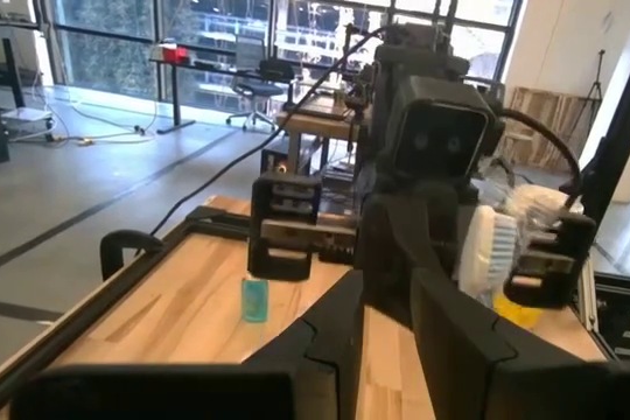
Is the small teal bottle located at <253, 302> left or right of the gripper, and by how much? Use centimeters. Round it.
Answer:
left by 15
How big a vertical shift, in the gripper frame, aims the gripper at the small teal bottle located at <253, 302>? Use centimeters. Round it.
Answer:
down by 24
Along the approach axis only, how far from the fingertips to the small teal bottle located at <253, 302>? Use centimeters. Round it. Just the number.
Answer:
35
